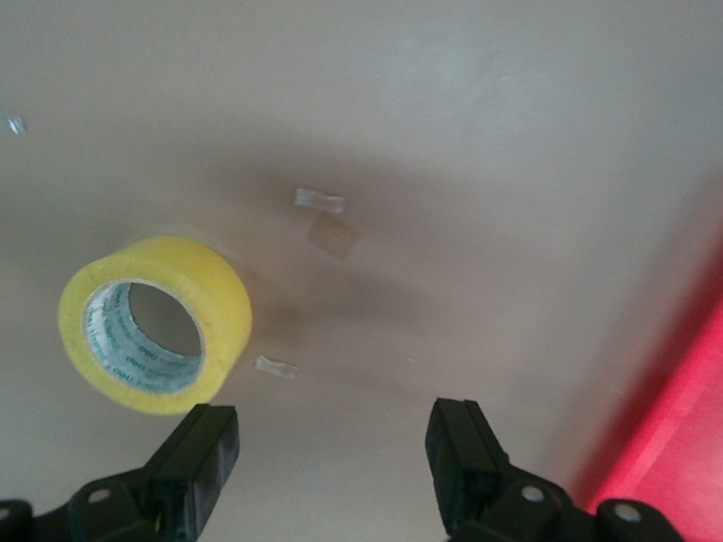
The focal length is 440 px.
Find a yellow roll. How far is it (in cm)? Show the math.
Pixel: (141, 375)
Edge pixels: (76, 364), (244, 290)
Span in pixels = sqrt((244 - 76)^2 + (364 - 290)^2) = 184 px
Actual span ≈ 11.4 cm
Distance from the camera = focal length * actual span / span in pixels = 440 * 11.4 / 184 = 27.3 cm
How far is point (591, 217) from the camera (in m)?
0.28
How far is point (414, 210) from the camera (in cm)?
28.1
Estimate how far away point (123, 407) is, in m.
0.34
